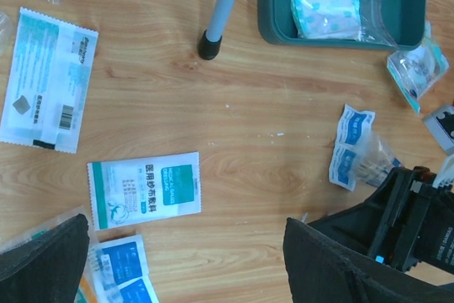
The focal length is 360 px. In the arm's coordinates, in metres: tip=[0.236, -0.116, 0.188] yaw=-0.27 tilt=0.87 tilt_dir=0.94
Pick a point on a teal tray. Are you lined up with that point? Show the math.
Teal tray: at (282, 30)
Where the gripper would land if it went straight down: (104, 186)
Error right in the picture ≈ 0.178 m
Error up in the picture ≈ 0.153 m
Picture right, in the arm's axes = (cos(yaw), sin(yaw)) = (cos(-0.27), sin(-0.27)) = (0.964, -0.267)
Picture up, in the arm's axes = (-sin(yaw), cos(yaw)) = (0.267, 0.964)
Move = error right × picture right + error up × picture up = 0.178 × (0.964, -0.267) + 0.153 × (0.267, 0.964) = (0.212, 0.100) m
New position = tip + move = (0.236, -0.116) + (0.212, 0.100) = (0.448, -0.016) m
Distance to move = √(0.212² + 0.100²) = 0.234 m
Lined up (within 0.02 m)? 0.234 ≥ 0.02, so no
